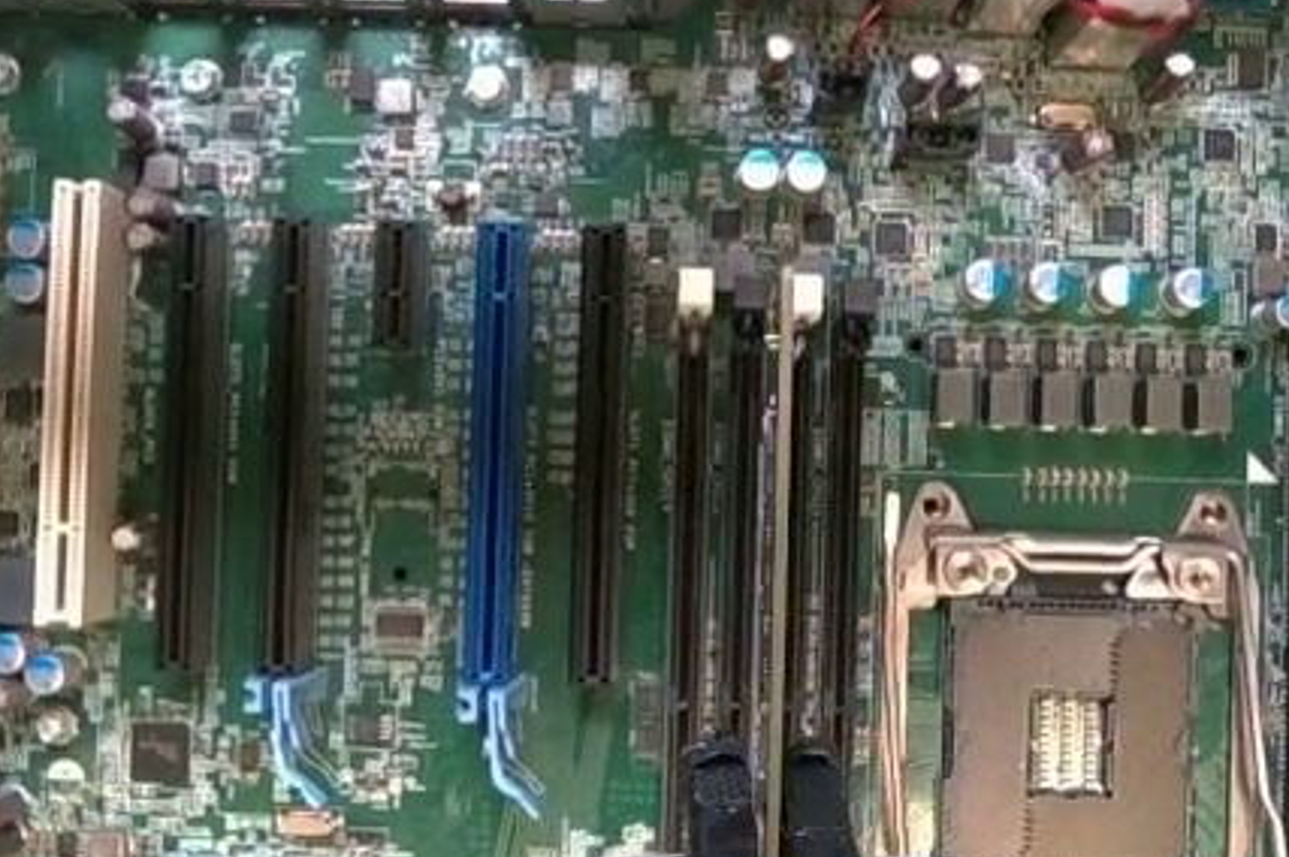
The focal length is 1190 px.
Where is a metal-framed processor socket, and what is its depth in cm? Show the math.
Location: (1079, 713)
Edge pixels: (881, 697), (1261, 705)
Apparent size = sqrt((1261 - 881)^2 + (705 - 697)^2) = 380 px
True size ≈ 7.5 cm
Distance from the camera = focal length * true size / apparent size = 1190 * 7.5 / 380 = 23.5 cm
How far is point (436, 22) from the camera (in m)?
0.24
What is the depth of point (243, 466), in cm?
23.7
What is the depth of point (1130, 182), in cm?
24.1
